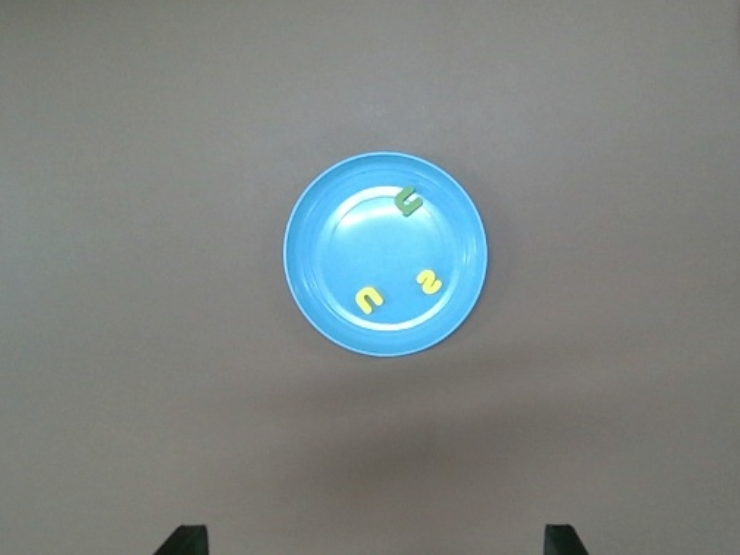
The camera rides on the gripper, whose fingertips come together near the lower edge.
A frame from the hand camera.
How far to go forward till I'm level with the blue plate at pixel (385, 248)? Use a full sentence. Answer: Moving straight along its axis, the tool tip reaches the level of the blue plate at pixel (385, 248) after 41.4 centimeters.
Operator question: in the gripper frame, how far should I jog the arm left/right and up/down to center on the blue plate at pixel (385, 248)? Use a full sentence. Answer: The alignment correction needed for the blue plate at pixel (385, 248) in the tool frame is 1.9 centimeters to the left and 9.9 centimeters up.
